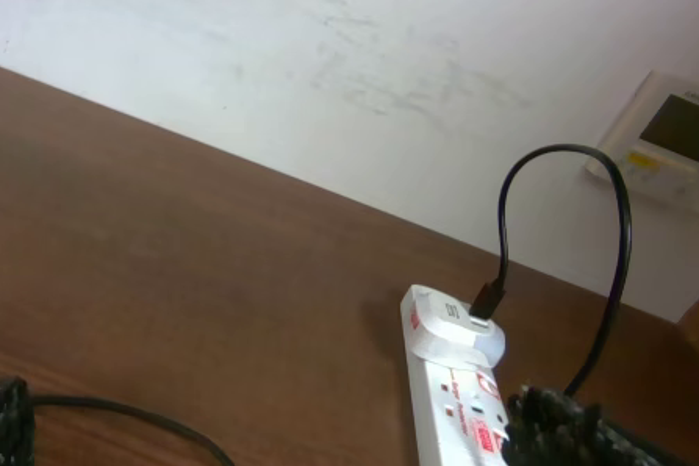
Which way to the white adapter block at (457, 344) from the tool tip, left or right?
right

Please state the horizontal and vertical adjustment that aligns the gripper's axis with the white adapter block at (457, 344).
right: 12.4 cm, down: 15.8 cm

